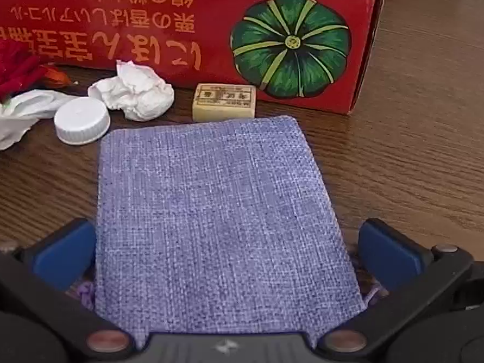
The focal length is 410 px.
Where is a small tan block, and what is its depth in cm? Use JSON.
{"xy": [225, 102], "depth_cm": 20.4}
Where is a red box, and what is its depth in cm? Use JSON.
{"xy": [146, 38], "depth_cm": 21.2}
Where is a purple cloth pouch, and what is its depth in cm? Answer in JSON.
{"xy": [222, 213], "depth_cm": 14.5}
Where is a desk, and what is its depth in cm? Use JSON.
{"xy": [472, 142], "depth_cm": 20.1}
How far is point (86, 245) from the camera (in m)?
0.12
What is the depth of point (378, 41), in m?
0.29
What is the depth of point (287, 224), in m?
0.14
